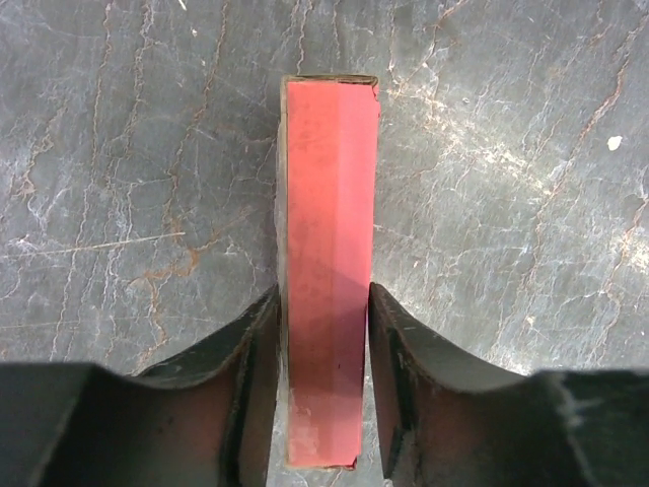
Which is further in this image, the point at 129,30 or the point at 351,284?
the point at 129,30

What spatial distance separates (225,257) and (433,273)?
0.350 feet

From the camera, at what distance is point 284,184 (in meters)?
0.118

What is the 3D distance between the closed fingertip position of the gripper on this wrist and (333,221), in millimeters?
39

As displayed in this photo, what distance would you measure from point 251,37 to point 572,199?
0.172 m

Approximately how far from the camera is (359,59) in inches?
6.98

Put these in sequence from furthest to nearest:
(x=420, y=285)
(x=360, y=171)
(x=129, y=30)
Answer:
(x=420, y=285) → (x=129, y=30) → (x=360, y=171)

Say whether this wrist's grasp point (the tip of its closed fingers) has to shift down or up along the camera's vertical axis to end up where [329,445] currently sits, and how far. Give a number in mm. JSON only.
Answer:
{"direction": "down", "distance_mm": 51}

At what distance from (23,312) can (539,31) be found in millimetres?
286

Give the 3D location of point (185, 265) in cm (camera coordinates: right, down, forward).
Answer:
(-7.3, 1.1, 20.0)

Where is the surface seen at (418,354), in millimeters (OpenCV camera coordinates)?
(18, 23, 83)

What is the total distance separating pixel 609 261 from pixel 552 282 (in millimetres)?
32

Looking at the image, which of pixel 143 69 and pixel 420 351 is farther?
pixel 143 69

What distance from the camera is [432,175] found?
0.631 feet

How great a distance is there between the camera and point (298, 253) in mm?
122

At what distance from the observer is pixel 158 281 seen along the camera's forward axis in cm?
20.2

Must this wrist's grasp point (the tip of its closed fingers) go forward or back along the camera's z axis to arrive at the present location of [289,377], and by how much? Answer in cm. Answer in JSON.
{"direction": "back", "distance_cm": 1.8}

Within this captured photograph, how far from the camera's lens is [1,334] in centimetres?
20.6

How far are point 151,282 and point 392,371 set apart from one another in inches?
6.05

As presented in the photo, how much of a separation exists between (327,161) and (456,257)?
0.377ft

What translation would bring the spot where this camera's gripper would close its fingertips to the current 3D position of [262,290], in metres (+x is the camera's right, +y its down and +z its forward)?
(-0.033, 0.004, 0.056)

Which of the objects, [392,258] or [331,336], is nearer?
[331,336]

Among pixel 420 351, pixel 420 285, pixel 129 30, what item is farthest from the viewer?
pixel 420 285

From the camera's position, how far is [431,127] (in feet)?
0.612

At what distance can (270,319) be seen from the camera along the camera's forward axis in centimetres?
11.4

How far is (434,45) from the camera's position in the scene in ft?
0.580

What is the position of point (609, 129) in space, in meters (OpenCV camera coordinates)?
(0.135, -0.055, 0.190)
